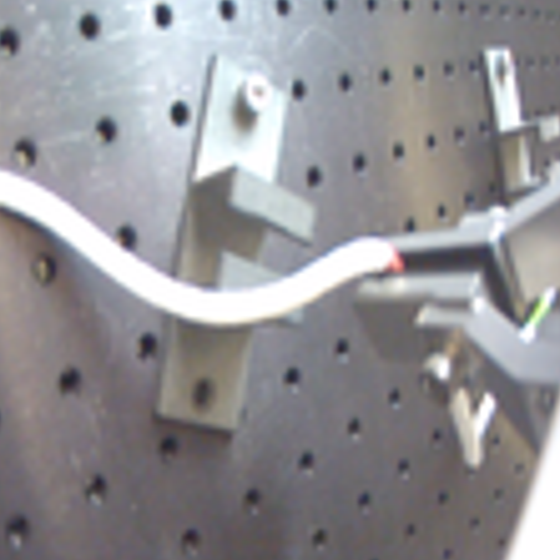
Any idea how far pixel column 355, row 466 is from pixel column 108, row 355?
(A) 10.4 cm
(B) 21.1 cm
(A)
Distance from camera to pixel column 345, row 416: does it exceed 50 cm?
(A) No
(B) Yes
(A)
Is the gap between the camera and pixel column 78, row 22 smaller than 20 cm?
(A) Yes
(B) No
(A)
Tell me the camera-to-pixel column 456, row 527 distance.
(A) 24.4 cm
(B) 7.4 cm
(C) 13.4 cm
(A)
